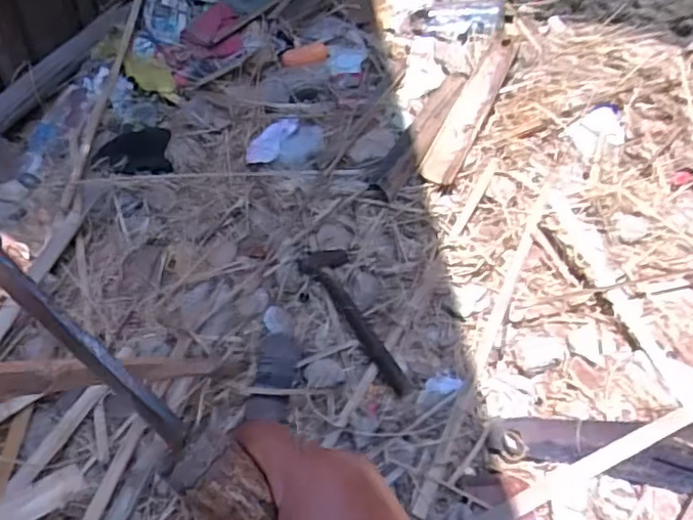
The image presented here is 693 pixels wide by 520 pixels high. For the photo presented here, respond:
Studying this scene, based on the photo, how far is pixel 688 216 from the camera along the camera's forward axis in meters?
0.998

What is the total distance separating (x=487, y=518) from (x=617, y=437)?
7.30 inches

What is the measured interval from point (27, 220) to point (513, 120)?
777 mm

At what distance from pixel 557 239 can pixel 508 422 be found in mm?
314

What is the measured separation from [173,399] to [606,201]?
69.5 cm

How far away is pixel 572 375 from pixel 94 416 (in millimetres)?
583

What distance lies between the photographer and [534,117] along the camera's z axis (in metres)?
1.109

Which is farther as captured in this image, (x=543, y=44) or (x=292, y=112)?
(x=543, y=44)

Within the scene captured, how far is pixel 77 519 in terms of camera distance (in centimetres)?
70.3

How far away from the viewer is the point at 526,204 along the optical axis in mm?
999

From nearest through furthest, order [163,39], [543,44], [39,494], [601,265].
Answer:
[39,494]
[601,265]
[163,39]
[543,44]

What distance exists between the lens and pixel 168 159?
0.979 meters

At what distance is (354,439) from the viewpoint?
760 mm

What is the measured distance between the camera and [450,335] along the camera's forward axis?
85.8 cm

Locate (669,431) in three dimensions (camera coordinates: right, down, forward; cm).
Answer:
(37.3, 19.8, 74.7)

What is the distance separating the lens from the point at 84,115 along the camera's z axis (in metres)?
1.029

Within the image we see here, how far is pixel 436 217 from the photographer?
0.962 meters

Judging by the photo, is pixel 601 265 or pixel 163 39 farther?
pixel 163 39

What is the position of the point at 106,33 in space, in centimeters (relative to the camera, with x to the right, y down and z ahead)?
(-41.2, -39.0, 111.7)

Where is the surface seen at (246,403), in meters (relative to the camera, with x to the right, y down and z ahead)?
(-0.119, 0.170, 0.766)

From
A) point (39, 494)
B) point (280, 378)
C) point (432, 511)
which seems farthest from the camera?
point (280, 378)

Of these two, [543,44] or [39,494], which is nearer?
[39,494]

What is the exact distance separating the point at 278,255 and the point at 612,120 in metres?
0.635
